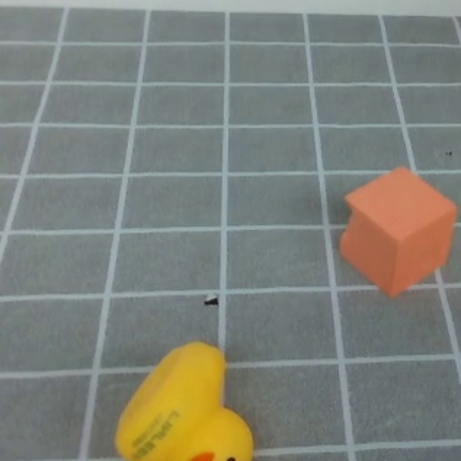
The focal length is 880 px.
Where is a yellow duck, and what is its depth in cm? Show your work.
Position in the image: (173, 425)
Edge pixels: (138, 389), (252, 443)
Apparent span = sqrt((252 - 138)^2 + (443 - 389)^2) = 126 px
True span ≈ 4.5 cm
Depth = focal length * true span / apparent span = 880 * 4.5 / 126 = 31.4 cm
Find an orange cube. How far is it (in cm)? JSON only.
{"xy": [396, 237], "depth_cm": 37.2}
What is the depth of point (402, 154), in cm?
47.6
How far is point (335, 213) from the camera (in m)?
0.44
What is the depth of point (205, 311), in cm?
38.3
